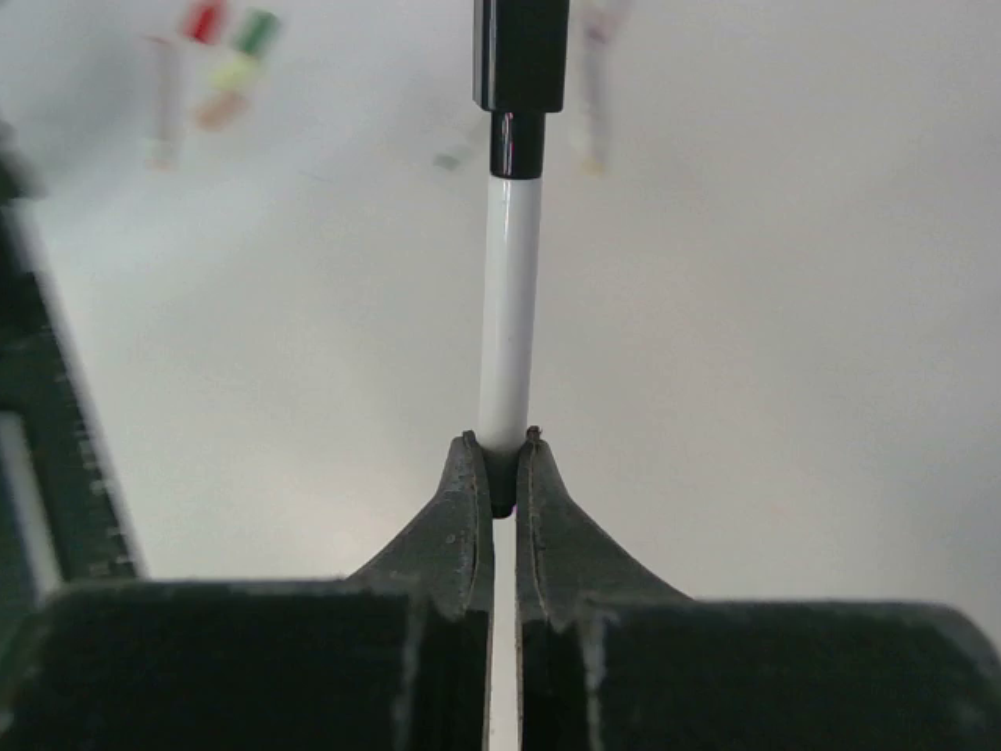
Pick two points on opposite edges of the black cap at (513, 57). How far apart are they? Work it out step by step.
Physical size ≈ 1.4 cm
Opposite edges: (474, 57), (565, 57)
Apparent size = 565 − 474 = 91 px
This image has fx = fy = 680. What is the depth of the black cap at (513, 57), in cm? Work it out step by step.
Depth = focal length × physical size / apparent size = 680 × 1.4 / 91 = 10.5 cm
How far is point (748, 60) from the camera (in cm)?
33.6
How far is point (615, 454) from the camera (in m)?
0.300
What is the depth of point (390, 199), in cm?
37.9
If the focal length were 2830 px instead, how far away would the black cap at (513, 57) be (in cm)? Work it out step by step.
Depth = focal length × physical size / apparent size = 2830 × 1.4 / 91 = 43.5 cm
